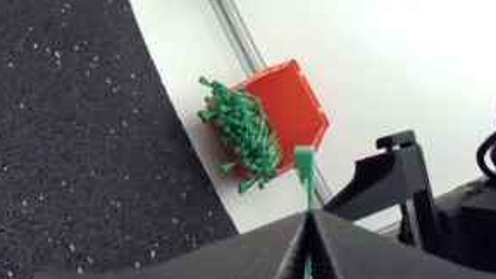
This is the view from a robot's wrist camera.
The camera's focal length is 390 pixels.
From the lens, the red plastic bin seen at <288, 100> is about 723 mm away.
